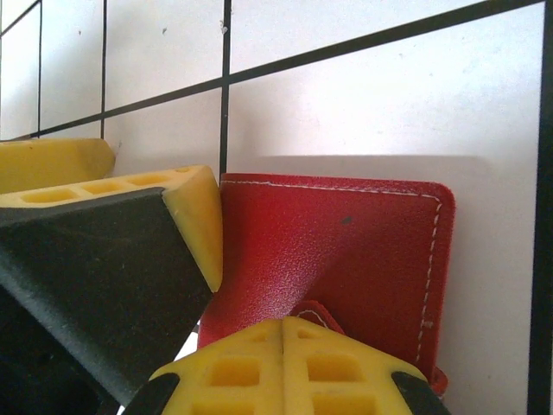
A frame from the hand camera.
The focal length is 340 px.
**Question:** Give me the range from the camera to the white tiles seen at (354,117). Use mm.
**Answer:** About 94 mm

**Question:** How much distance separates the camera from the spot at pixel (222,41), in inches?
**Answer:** About 4.9 in

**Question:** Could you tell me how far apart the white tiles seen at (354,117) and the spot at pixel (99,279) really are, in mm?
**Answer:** About 75 mm

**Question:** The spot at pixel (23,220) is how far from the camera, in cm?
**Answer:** About 6.0 cm

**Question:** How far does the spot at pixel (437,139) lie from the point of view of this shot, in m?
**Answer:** About 0.081 m

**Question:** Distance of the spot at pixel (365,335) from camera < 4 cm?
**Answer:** No

